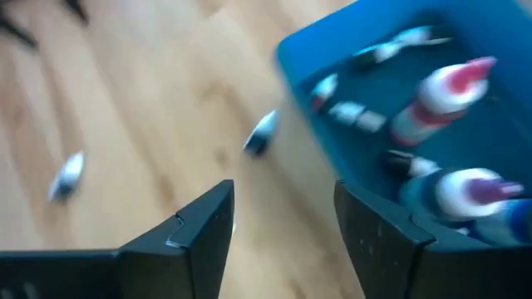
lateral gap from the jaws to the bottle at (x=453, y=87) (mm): right: 104
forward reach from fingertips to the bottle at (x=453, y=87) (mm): 71
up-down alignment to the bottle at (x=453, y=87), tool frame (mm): up: 33
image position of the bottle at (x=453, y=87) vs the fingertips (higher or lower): higher
